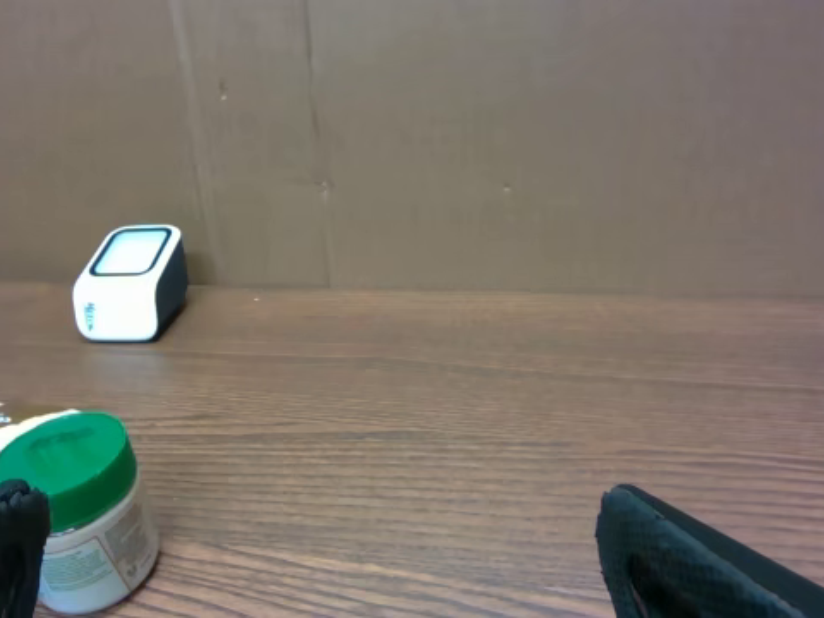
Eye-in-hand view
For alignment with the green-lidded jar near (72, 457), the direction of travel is left.
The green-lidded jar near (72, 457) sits 27 centimetres from the camera.
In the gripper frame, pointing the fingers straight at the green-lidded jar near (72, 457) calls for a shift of 13 centimetres to the left and 11 centimetres down.
